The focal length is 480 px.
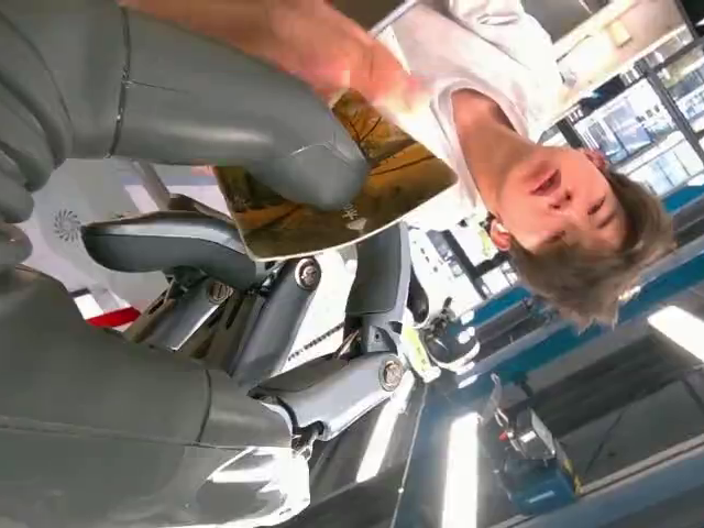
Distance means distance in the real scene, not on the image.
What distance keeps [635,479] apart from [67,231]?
7.947 feet

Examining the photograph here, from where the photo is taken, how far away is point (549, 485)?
2060mm

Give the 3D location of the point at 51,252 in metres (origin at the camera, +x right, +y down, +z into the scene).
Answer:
(-0.876, -0.034, 1.390)

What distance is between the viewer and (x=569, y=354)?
11.923 feet

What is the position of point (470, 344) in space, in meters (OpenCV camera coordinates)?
(0.533, 0.365, 2.134)

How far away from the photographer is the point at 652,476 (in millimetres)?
2038

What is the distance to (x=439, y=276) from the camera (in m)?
2.105

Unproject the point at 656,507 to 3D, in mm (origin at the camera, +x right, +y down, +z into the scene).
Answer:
(1375, 1103, 2099)

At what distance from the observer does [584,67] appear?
2.522m

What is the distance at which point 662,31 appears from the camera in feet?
7.898

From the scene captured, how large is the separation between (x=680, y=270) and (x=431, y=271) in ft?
7.952

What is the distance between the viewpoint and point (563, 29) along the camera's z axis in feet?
7.156

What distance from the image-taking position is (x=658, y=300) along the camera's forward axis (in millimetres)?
3450

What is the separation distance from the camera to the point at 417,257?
204.4 cm
